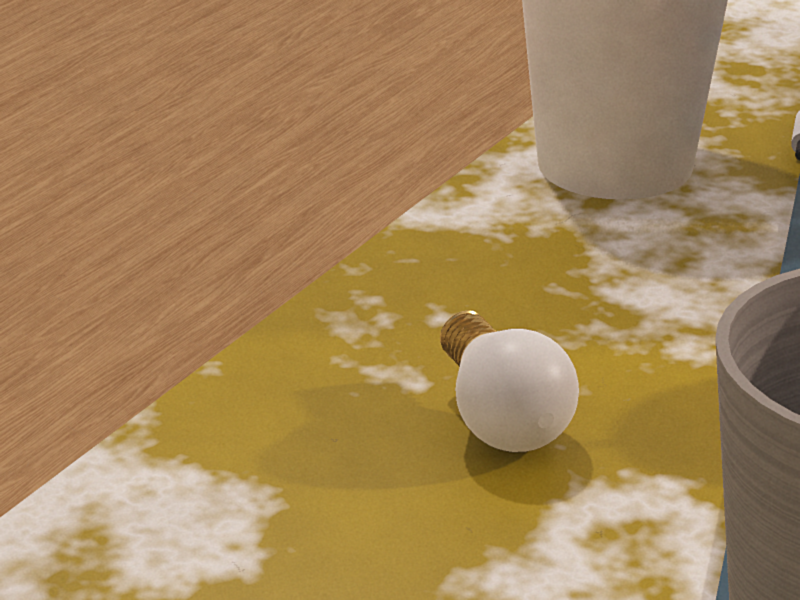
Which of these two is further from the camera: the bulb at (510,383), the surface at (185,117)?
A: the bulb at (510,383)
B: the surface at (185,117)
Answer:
B: the surface at (185,117)
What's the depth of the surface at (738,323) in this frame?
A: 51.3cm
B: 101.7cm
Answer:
A: 51.3cm
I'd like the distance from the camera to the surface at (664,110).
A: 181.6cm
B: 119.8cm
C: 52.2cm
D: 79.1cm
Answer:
D: 79.1cm
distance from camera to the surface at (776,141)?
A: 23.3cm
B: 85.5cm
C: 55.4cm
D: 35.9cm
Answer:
B: 85.5cm
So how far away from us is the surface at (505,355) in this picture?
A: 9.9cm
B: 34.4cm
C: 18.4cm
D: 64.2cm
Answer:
D: 64.2cm
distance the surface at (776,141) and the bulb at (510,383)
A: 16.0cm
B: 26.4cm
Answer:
B: 26.4cm
